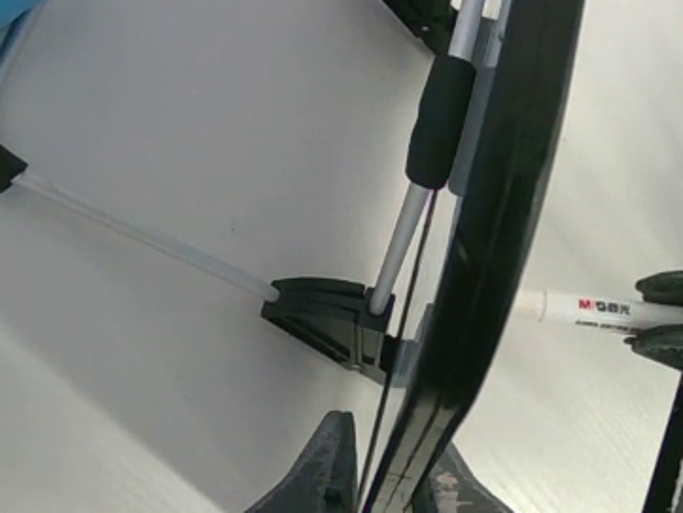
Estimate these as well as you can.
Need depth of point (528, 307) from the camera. 22.9 cm
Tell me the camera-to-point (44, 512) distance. 20.9 cm
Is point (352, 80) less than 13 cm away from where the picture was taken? No
